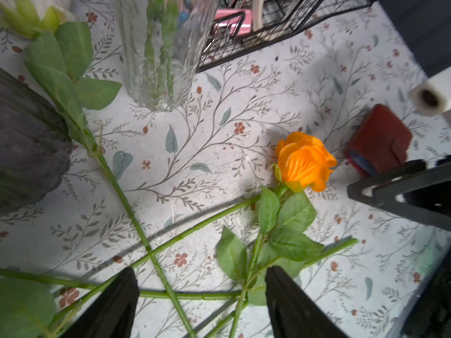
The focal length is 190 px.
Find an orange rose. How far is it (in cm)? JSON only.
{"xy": [305, 161], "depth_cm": 19.7}
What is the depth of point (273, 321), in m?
0.087
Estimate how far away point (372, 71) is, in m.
0.326
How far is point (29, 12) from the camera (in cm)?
16.5
